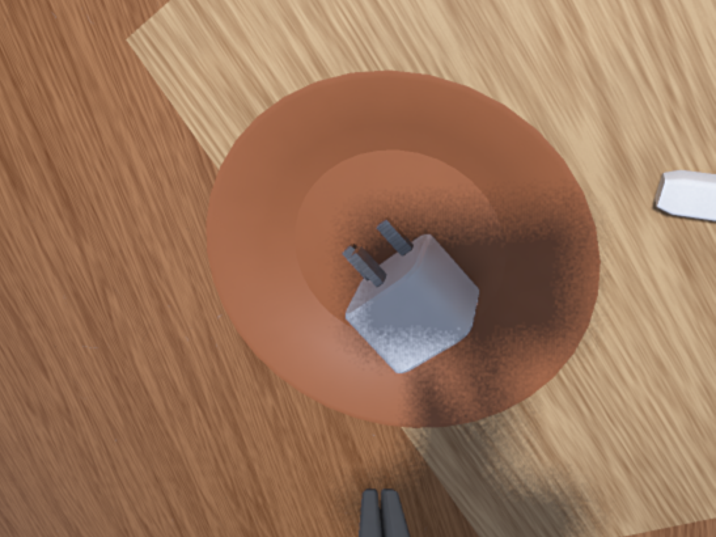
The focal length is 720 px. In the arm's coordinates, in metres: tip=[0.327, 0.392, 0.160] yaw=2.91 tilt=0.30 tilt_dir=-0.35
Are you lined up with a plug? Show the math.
Plug: pixel (410, 299)
Going straight down, the gripper lands at: (497, 119)
Gap right in the image ≈ -0.024 m
Gap up in the image ≈ -0.070 m
Image right, in the arm's axes = (cos(yaw), sin(yaw)) = (cos(2.91), sin(2.91)) = (-0.973, 0.230)
Image up, in the arm's axes = (-sin(yaw), cos(yaw)) = (-0.230, -0.973)
Move = gap right * image right + gap up * image up = -0.024 * (-0.973, 0.230) + (-0.070) * (-0.230, -0.973) = (0.039, 0.063) m
Goal = tip + move = (0.327, 0.392) + (0.039, 0.063) = (0.366, 0.455) m
Length of the move = sqrt(0.039^2 + 0.063^2) = 0.074 m
Lined up (within 0.02 m)? 0.074 >= 0.02, so no
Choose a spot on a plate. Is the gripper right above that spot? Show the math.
Plate: pixel (424, 184)
Going straight down, the gripper lands at: (497, 119)
Gap right in the image ≈ -0.028 m
Gap up in the image ≈ -0.036 m
Image right, in the arm's axes = (cos(yaw), sin(yaw)) = (cos(2.91), sin(2.91)) = (-0.973, 0.230)
Image up, in the arm's axes = (-sin(yaw), cos(yaw)) = (-0.230, -0.973)
Move = gap right * image right + gap up * image up = -0.028 * (-0.973, 0.230) + (-0.036) * (-0.230, -0.973) = (0.036, 0.029) m
Goal = tip + move = (0.327, 0.392) + (0.036, 0.029) = (0.363, 0.421) m
Length of the move = sqrt(0.036^2 + 0.029^2) = 0.046 m
Lined up (within 0.02 m)? 0.046 >= 0.02, so no
